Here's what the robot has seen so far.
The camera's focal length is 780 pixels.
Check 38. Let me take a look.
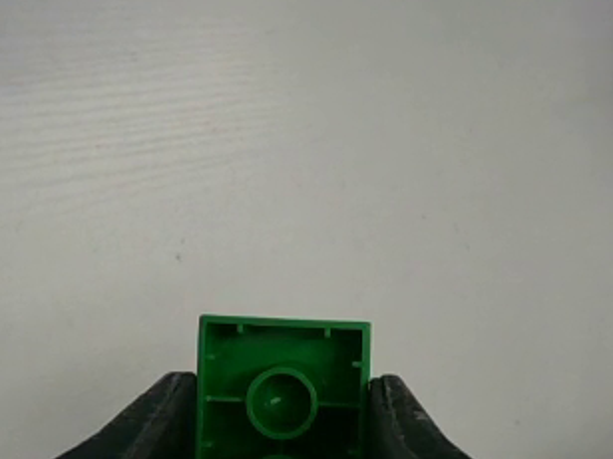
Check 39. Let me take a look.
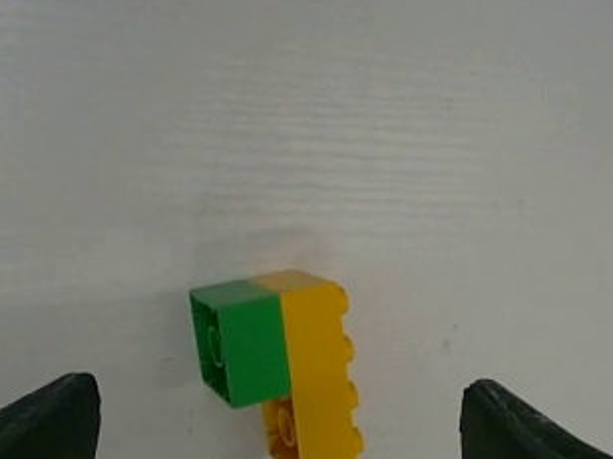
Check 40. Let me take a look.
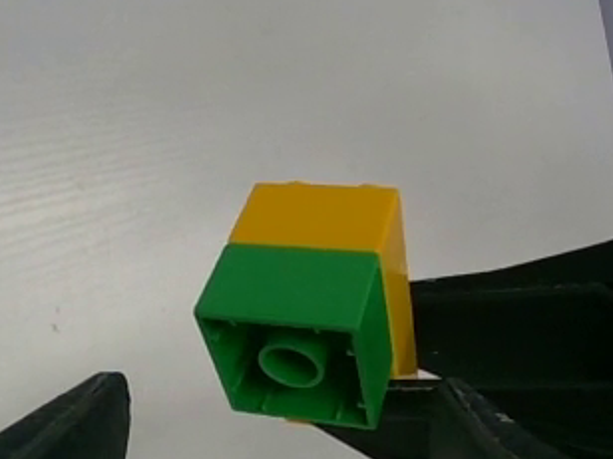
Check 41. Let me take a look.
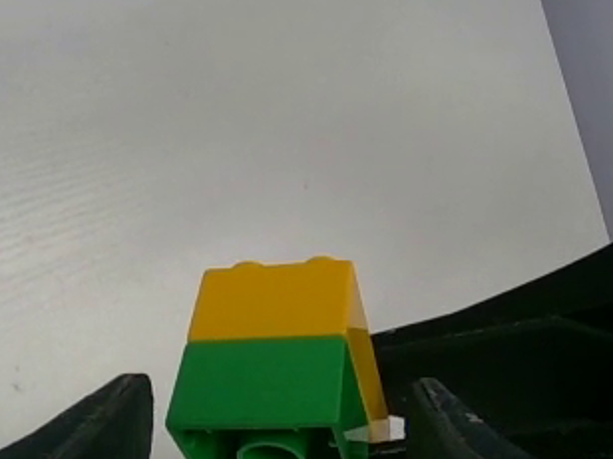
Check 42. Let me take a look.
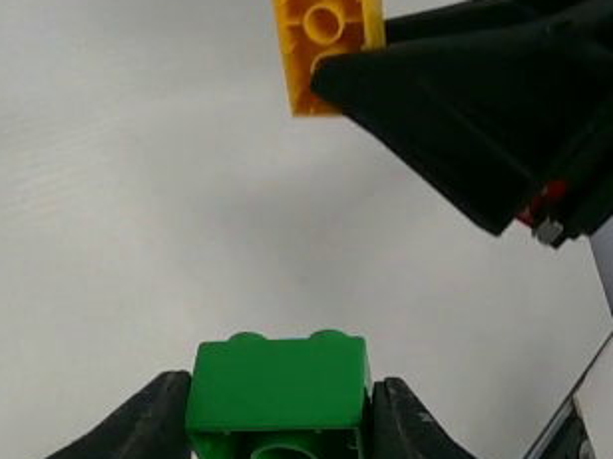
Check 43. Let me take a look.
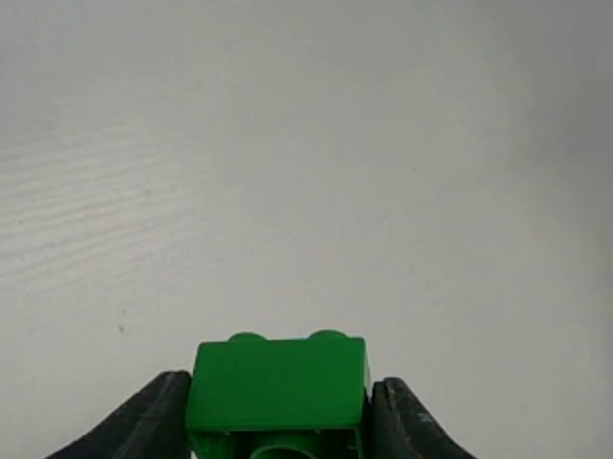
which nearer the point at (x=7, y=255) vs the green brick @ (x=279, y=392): the green brick @ (x=279, y=392)
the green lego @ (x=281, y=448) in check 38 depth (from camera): 135 millimetres
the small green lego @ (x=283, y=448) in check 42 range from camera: 134 millimetres
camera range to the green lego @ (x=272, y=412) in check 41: 132 millimetres
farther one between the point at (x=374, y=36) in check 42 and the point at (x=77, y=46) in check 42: the point at (x=77, y=46) in check 42
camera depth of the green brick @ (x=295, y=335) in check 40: 142 millimetres
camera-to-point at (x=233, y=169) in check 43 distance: 370 millimetres
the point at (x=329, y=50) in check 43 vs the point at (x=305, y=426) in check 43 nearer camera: the point at (x=305, y=426) in check 43
